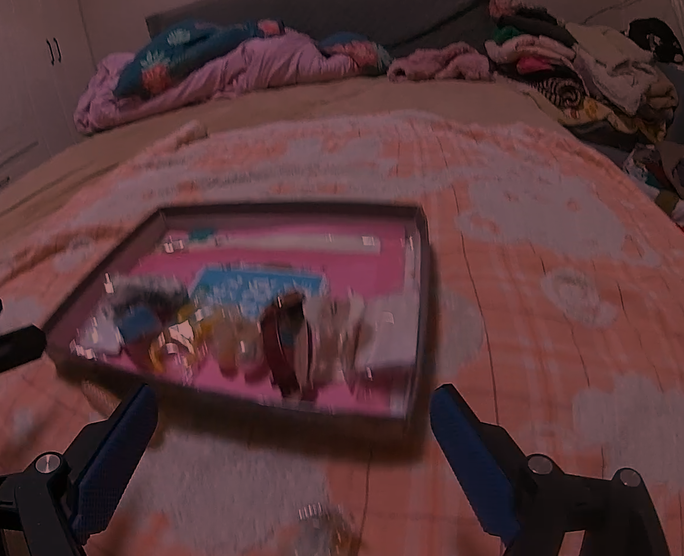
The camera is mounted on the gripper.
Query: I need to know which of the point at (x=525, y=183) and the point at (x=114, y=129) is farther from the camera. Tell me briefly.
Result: The farther one is the point at (x=114, y=129).
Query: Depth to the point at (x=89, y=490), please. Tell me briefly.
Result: 5.6 cm from the camera.
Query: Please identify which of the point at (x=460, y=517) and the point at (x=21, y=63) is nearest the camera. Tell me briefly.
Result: Should be the point at (x=460, y=517).
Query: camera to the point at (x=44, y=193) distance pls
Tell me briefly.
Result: About 72.5 cm.
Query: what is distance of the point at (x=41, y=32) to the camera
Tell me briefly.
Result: I'd say 145.1 cm.
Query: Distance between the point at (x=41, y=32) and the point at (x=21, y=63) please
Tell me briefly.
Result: Somewhere around 32.5 cm.
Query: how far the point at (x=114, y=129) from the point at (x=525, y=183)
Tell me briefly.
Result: ~164.4 cm
